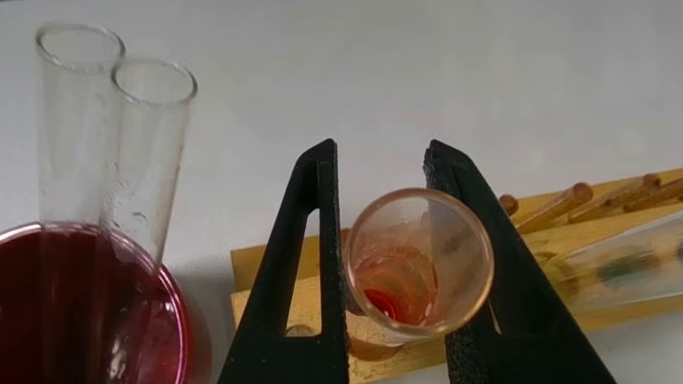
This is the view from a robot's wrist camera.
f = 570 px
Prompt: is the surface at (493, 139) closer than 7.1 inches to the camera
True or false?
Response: false

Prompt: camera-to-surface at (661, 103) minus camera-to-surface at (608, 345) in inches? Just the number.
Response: 1.6

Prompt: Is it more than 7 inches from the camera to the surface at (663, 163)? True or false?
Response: true

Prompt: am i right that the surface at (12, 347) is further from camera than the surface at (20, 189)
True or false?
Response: false

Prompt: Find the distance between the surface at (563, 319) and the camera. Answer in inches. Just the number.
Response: 3.2

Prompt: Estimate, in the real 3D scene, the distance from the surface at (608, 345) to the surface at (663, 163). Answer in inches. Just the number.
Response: 4.0

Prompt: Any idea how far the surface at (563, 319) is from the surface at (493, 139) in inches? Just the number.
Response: 8.9

